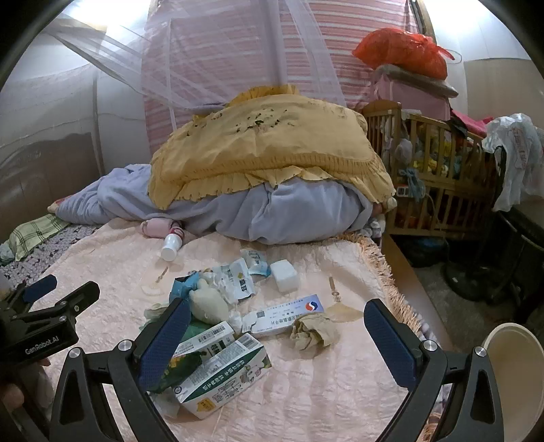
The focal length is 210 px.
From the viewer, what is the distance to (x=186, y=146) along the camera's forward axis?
519mm

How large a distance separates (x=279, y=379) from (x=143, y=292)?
1.125ft

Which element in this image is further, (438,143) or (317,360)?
(438,143)

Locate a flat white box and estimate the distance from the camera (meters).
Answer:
[289, 315], 0.295 meters

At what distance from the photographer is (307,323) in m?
0.250

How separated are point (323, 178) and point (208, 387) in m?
0.406

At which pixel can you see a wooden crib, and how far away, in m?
[432, 184], 0.793 m

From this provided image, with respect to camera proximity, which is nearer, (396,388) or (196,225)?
(396,388)

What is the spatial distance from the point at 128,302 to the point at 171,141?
1.602ft

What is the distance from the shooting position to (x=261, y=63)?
43.8 cm

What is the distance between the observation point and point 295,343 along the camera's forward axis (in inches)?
9.55

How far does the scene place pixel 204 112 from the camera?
0.563 m

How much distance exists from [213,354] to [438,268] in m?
1.314

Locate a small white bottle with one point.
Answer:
(171, 245)

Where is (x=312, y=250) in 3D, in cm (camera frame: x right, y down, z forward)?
(7.9, 1.9, 42.7)

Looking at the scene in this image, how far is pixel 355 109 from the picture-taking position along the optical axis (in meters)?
1.212

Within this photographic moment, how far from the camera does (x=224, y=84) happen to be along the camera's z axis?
1.645 ft

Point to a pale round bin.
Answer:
[513,381]

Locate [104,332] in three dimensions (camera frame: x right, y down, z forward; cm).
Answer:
(-32.6, 17.5, 27.7)

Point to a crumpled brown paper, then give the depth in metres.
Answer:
[315, 332], 0.246 metres

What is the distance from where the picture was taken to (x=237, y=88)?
1.706 feet

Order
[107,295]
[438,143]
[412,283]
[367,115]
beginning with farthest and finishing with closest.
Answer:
1. [367,115]
2. [438,143]
3. [107,295]
4. [412,283]

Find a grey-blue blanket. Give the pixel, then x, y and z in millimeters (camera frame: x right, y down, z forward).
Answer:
(282, 214), at (17, -50, 396)
